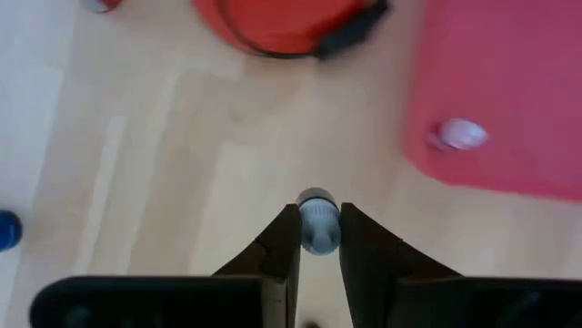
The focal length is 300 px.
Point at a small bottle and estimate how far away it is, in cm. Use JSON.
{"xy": [11, 224], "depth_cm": 23.9}
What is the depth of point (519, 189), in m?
0.22
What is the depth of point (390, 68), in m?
0.22
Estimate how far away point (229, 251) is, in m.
0.24
